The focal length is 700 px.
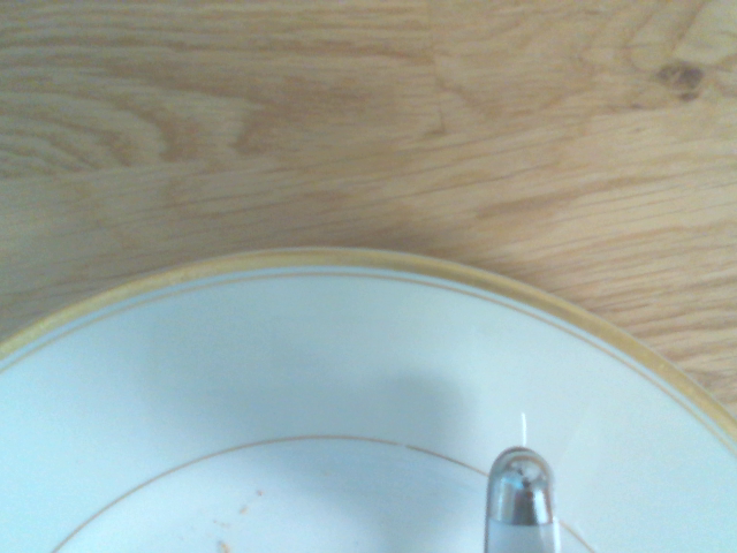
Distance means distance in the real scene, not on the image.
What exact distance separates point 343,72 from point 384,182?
29mm

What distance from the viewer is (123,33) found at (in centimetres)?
17.2

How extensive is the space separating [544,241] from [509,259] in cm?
1.0

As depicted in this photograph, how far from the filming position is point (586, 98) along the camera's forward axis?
0.594ft

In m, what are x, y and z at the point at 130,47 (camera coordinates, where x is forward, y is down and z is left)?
(0.172, -0.054, 0.058)

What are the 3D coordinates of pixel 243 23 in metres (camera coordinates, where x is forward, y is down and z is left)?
(0.173, -0.061, 0.031)

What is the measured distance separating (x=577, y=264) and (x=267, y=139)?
0.086 m

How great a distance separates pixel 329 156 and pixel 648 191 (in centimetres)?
8.3

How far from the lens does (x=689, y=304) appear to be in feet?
0.609

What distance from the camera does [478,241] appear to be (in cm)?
18.1

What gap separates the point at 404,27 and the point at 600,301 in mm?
87

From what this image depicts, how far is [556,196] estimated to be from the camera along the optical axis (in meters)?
0.182

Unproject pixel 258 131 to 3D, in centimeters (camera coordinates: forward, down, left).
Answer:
(17.6, -3.5, 2.8)

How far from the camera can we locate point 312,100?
0.176m

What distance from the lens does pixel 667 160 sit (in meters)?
0.183

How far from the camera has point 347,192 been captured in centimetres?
17.9

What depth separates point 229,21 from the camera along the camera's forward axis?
173 mm

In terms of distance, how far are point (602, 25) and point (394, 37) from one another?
0.054 m
